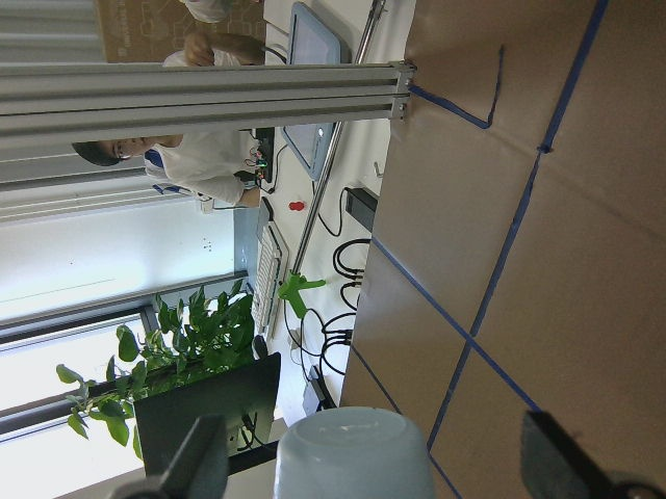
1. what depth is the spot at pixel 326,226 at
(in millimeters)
1043 millimeters
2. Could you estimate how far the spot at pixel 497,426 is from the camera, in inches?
22.9 inches
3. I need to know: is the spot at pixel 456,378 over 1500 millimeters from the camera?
no
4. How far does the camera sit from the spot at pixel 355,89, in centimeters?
55.8 centimeters
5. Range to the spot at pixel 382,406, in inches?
32.8 inches
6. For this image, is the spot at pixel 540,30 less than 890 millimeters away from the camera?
yes
